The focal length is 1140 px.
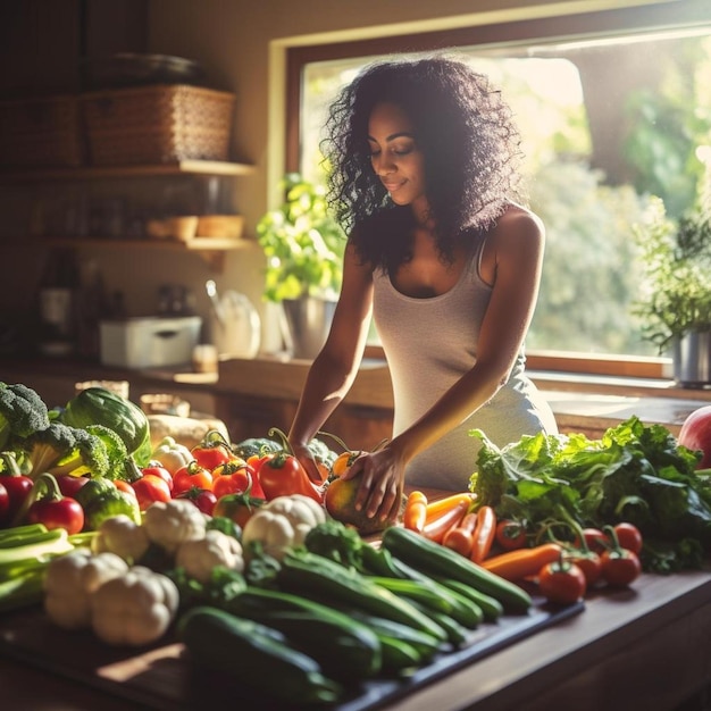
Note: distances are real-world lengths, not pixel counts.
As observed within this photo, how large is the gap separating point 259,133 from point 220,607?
11.0ft

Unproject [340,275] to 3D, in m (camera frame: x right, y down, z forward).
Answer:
(-0.06, -0.29, 4.15)

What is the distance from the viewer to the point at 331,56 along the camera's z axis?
432 centimetres

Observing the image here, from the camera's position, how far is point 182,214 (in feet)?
15.1

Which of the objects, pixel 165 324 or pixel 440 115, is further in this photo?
pixel 165 324

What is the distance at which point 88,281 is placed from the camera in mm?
5027

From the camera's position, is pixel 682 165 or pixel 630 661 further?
pixel 682 165

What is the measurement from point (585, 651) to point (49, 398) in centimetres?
347

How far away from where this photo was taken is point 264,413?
3.98m

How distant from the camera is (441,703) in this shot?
1.17 metres

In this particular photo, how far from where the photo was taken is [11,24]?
5059 millimetres

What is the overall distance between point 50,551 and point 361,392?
2.19m

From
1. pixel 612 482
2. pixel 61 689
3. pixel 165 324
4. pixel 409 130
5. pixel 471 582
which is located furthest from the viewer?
pixel 165 324

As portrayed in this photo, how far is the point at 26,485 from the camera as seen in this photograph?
1735mm

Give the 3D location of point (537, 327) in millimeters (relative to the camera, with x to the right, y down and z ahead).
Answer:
(640, -98, 4004)

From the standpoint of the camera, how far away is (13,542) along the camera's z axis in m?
1.54

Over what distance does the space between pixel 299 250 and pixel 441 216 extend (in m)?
1.82

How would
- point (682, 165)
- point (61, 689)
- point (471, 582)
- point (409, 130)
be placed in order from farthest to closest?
point (682, 165)
point (409, 130)
point (471, 582)
point (61, 689)

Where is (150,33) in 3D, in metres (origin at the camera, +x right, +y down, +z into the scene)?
(-0.85, -1.34, 4.74)

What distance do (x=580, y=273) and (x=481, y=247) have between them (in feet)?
5.51

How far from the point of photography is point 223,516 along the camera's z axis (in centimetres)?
167

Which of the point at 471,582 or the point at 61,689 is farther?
the point at 471,582

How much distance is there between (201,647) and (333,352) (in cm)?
128
